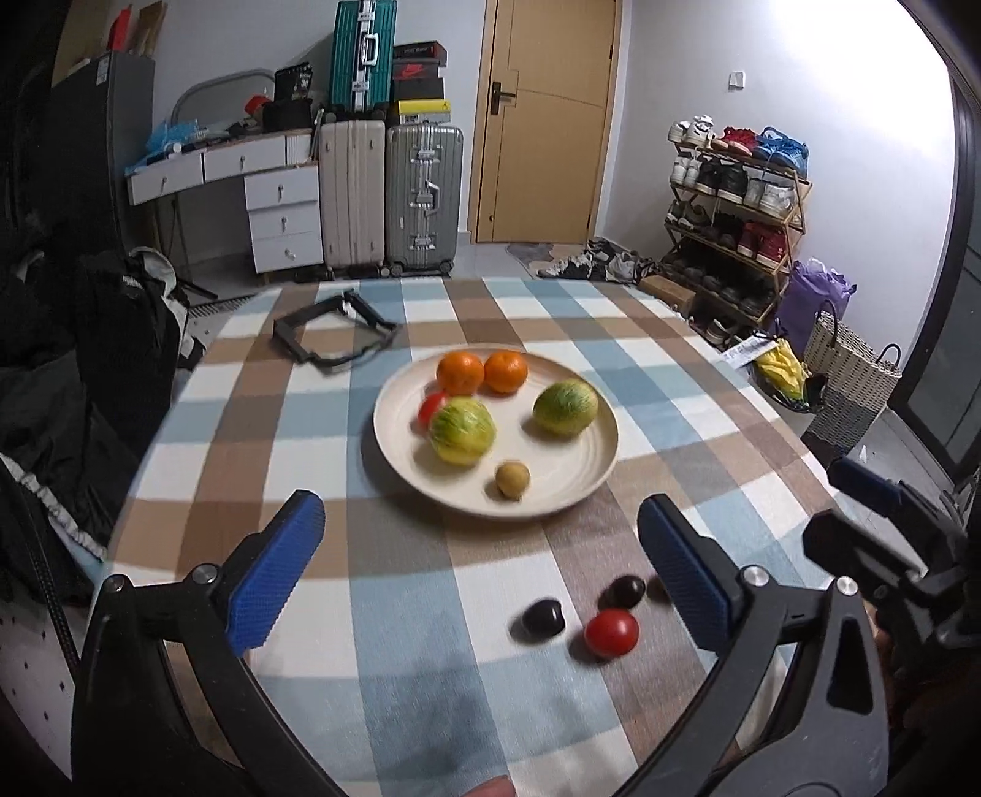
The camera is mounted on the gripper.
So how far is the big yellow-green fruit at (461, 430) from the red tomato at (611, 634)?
About 0.183 m, straight-line.
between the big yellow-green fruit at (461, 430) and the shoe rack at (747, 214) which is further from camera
It would be the shoe rack.
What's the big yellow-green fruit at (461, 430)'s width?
0.054 m, roughly.
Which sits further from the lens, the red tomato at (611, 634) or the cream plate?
The cream plate sits farther back.
